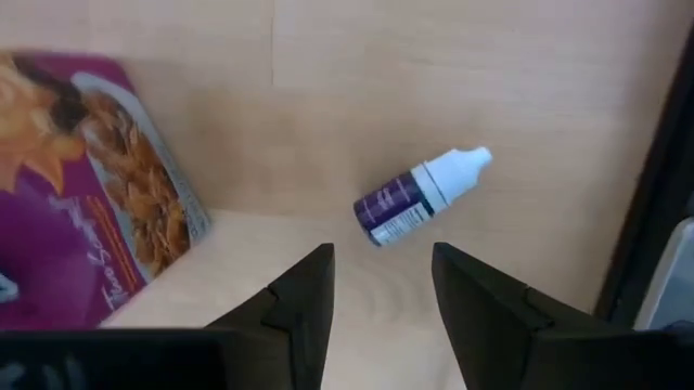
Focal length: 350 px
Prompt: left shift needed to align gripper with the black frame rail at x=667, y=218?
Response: no

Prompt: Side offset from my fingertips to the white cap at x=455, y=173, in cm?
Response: right by 2.7 centimetres

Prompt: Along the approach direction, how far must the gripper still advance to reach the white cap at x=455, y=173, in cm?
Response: 2.3 centimetres

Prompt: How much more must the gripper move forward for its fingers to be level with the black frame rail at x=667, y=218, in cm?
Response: 1.4 centimetres

